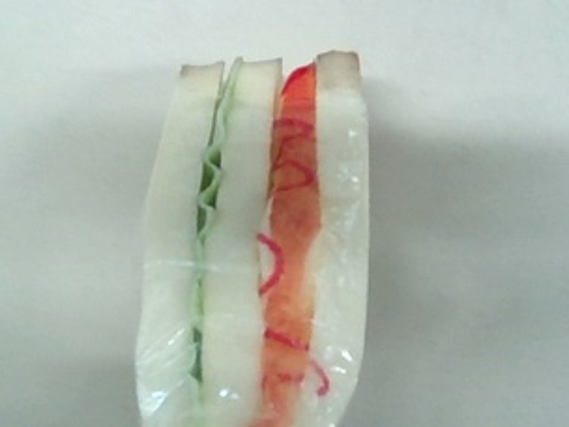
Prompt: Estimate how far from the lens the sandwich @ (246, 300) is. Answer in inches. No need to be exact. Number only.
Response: 6

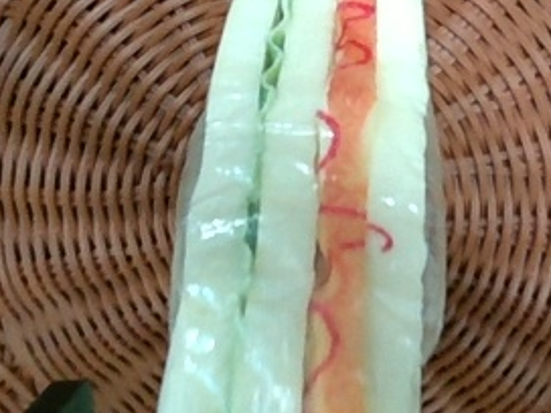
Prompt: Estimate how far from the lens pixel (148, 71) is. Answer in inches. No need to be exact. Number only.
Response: 9

